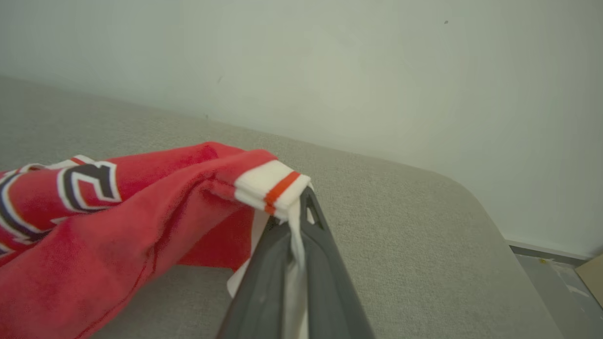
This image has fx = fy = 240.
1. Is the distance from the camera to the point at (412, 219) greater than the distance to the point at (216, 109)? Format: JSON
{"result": false}
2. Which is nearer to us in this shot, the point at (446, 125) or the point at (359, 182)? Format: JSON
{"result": "point at (359, 182)"}
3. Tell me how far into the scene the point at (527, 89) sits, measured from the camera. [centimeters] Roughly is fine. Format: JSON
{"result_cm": 47}
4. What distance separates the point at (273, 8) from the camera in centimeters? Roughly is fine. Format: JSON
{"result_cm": 43}
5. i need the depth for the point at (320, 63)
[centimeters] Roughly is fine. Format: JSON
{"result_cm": 47}
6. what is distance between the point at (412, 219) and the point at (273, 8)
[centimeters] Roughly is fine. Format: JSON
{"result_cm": 41}
